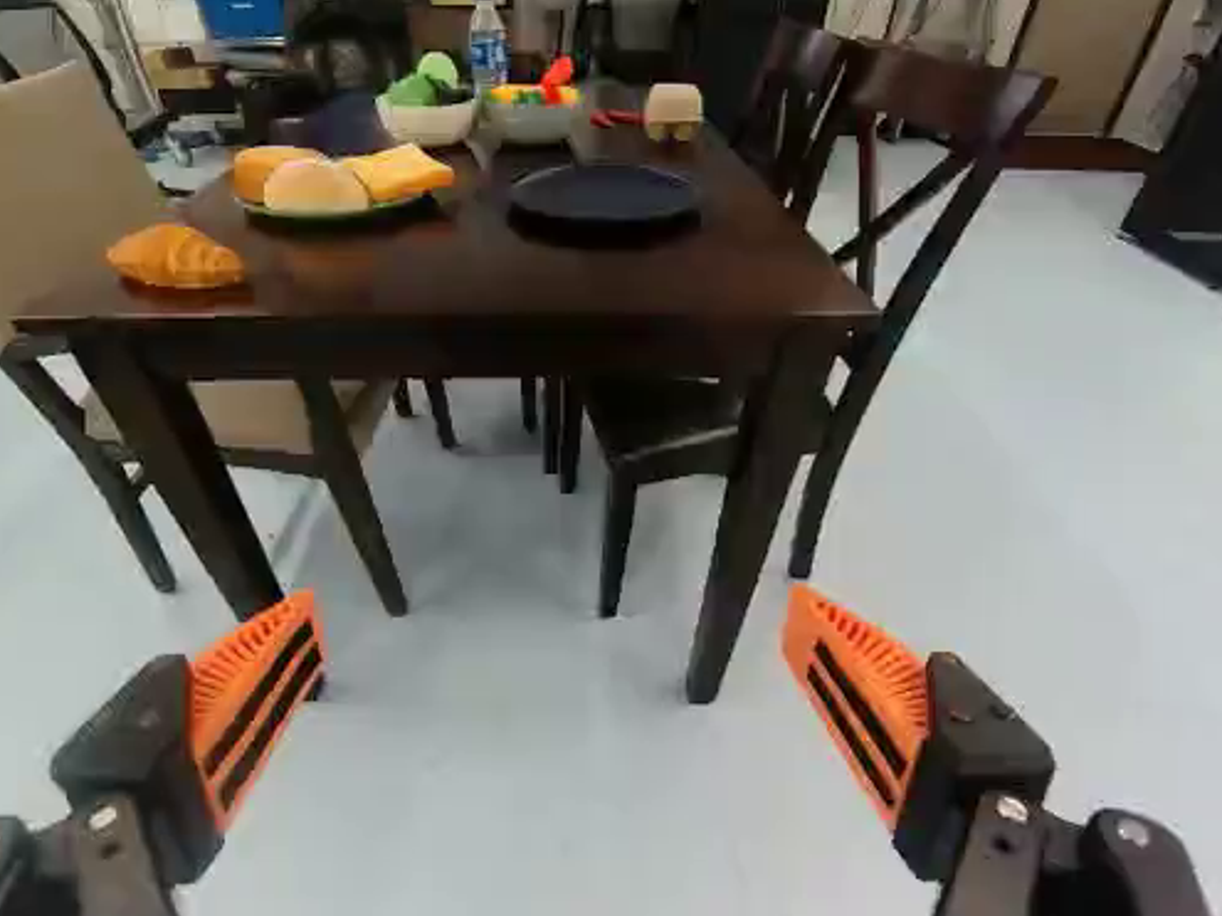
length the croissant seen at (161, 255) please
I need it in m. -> 0.129 meters
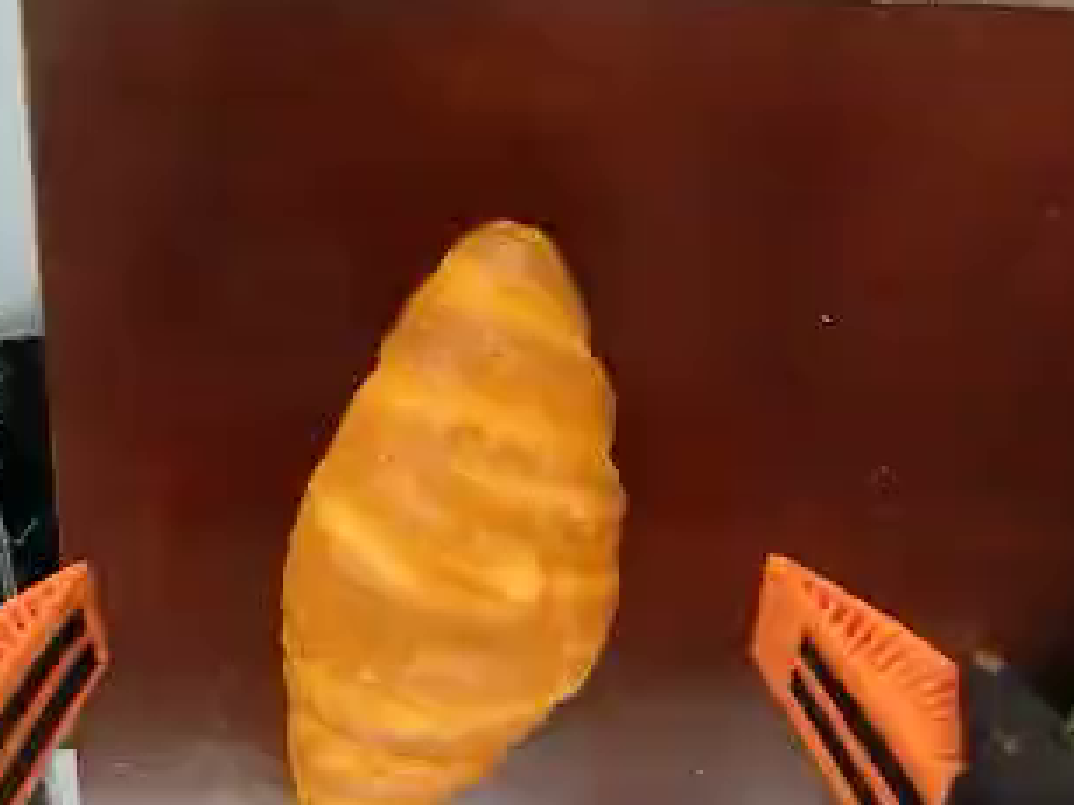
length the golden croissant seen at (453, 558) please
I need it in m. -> 0.112 meters
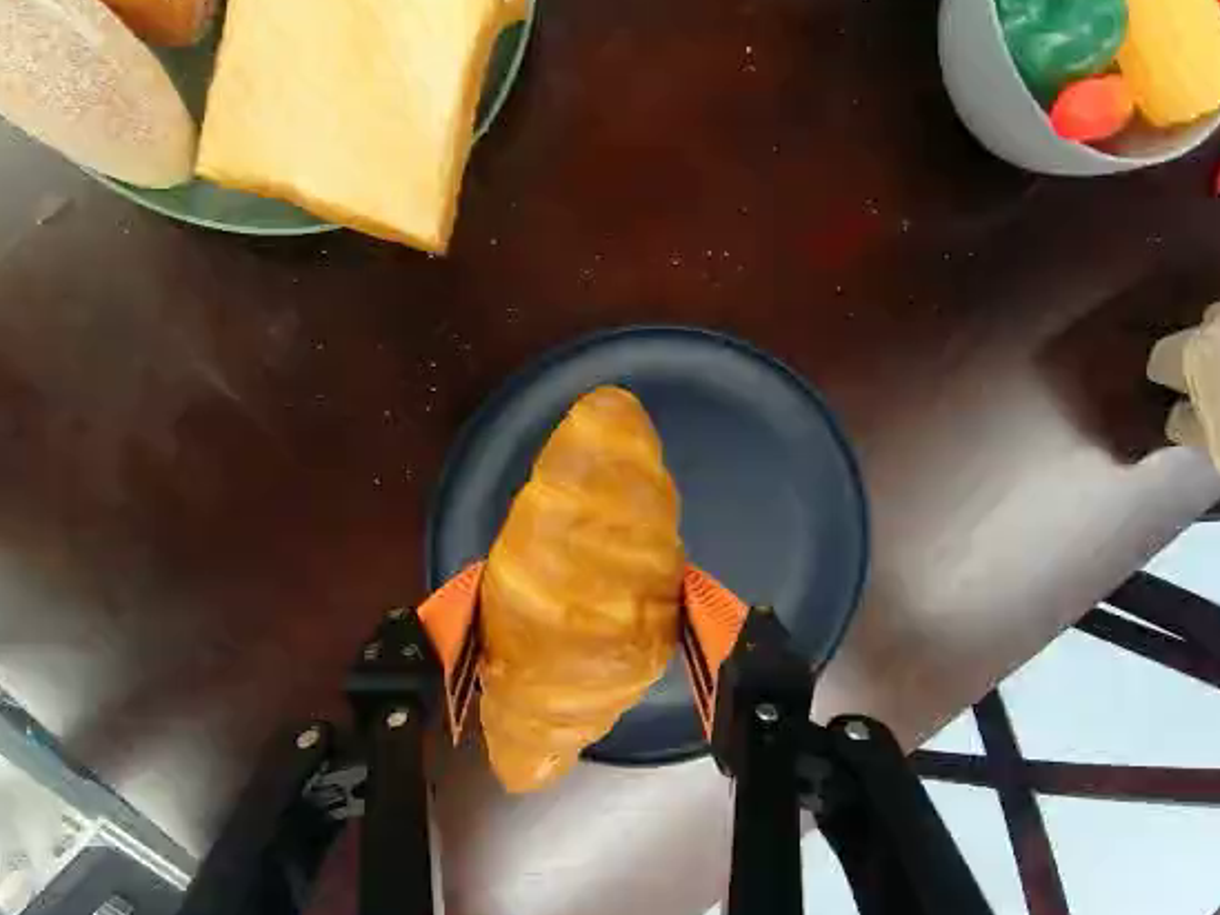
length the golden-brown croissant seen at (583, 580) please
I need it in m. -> 0.113 meters
